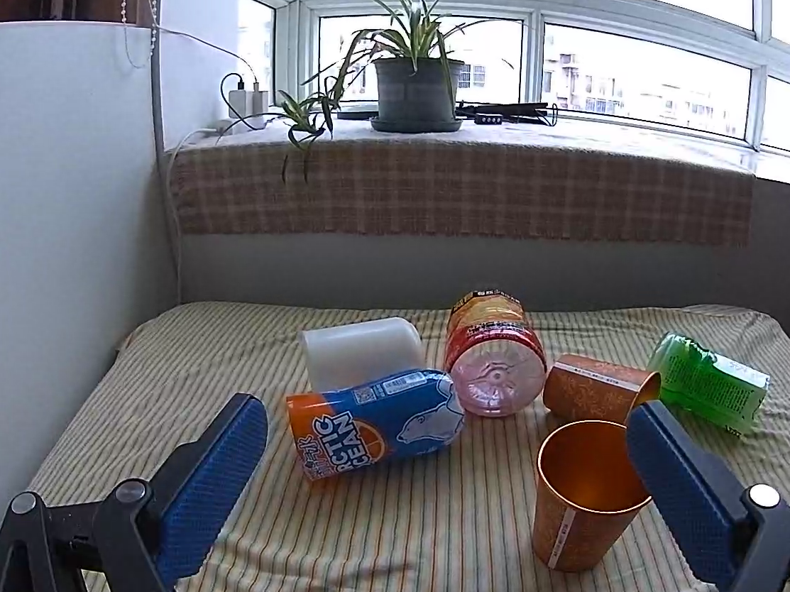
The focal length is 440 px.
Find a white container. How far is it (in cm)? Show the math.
Position in the image: (363, 346)
Opposite edges: (305, 362), (421, 343)
Size in pixels = sqrt((421 - 305)**2 + (362 - 343)**2) = 118 px
True size ~ 9.6 cm
Distance = focal length * true size / size in pixels = 440 * 9.6 / 118 = 35.8 cm
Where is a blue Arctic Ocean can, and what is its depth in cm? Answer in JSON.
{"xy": [377, 431], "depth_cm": 28.1}
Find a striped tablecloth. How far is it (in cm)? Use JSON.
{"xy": [370, 538], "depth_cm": 24.7}
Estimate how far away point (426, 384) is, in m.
0.304
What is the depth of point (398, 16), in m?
0.601
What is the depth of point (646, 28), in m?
1.111
